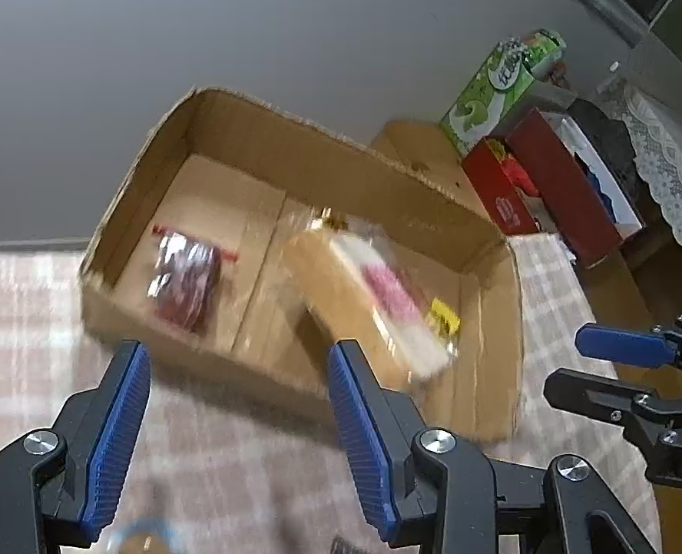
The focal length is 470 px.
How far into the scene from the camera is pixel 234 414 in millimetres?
255

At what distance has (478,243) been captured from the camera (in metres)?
0.361

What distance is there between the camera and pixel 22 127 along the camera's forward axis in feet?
1.882

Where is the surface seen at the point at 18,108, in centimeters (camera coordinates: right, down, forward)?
(-46.3, -24.4, 54.1)

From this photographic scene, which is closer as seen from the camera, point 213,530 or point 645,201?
point 213,530

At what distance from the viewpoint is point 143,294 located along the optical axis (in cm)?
25.5

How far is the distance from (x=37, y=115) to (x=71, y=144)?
0.284ft

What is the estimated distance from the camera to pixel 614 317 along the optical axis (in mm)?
983

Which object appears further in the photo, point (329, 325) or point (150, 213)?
point (150, 213)

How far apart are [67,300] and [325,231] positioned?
0.495 feet

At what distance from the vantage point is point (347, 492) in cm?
26.4

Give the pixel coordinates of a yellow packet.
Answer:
(443, 319)

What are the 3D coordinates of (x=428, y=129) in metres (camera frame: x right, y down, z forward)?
(0.193, -0.304, 0.958)

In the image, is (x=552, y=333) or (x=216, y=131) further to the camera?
(x=552, y=333)

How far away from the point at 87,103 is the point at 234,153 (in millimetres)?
437

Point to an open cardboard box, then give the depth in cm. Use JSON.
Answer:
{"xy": [410, 187], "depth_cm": 33.3}

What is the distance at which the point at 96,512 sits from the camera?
6.3 cm

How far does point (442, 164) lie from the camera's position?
918mm

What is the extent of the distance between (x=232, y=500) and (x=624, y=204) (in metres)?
0.957

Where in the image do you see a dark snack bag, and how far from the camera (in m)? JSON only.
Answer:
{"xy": [183, 279], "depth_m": 0.235}
